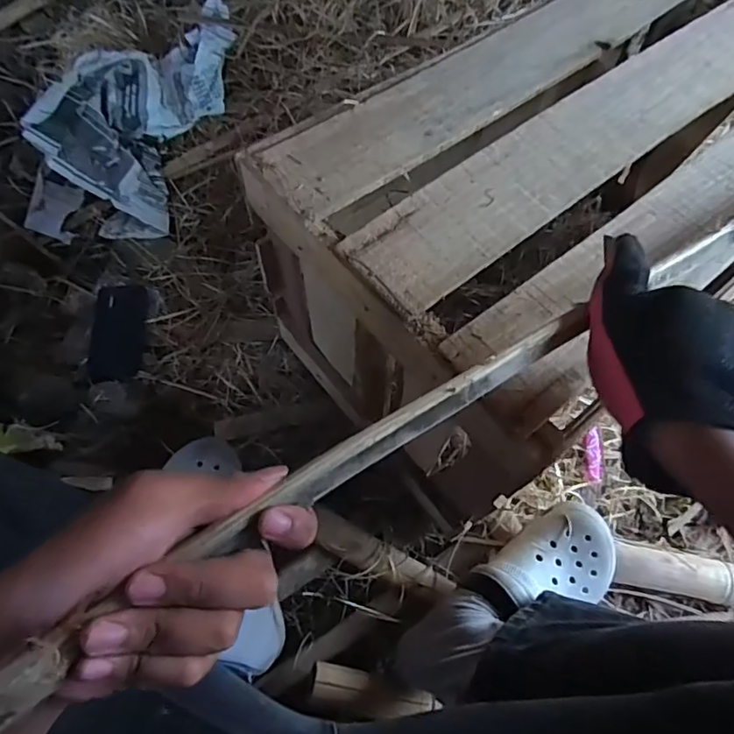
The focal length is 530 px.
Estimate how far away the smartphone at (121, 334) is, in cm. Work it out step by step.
Opposite edges: (126, 284), (111, 381)
Physical size parallel to the image plane ≈ 15.8 cm
Size in the image = √((126 − 111)² + (381 − 284)²) = 98 px
Distance = focal length × physical size ÷ size in the image = 530 × 15.8 ÷ 98 = 85.4 cm
